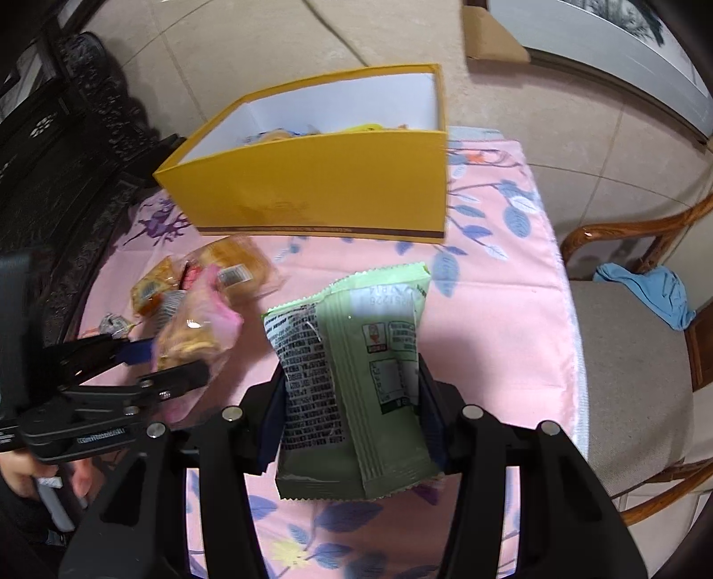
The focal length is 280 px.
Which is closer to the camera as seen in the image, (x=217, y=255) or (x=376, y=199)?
(x=376, y=199)

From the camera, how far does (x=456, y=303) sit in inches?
8.48

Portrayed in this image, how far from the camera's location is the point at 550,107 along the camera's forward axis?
28.7cm

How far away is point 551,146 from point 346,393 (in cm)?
53.6

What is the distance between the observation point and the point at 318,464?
8.5cm

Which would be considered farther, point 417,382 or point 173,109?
point 173,109

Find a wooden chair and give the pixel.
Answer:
[633, 356]

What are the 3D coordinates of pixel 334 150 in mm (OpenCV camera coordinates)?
(-14, -104, 183)

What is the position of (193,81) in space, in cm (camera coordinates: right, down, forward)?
(-28.8, -37.7, 31.7)

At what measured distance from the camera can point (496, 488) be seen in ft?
0.145

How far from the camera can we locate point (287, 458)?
87 millimetres

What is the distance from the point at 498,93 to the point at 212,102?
49.1 centimetres

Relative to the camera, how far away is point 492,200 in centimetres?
26.7

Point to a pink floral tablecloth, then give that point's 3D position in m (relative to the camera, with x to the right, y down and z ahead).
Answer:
(499, 312), at (0.119, 0.017, 0.202)

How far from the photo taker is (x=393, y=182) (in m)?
0.199

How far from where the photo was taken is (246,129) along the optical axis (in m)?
0.379

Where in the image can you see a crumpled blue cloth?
(646, 294)

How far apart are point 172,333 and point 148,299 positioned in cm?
17.4

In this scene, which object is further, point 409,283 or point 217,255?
point 217,255

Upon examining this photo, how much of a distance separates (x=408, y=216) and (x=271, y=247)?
15.4 centimetres
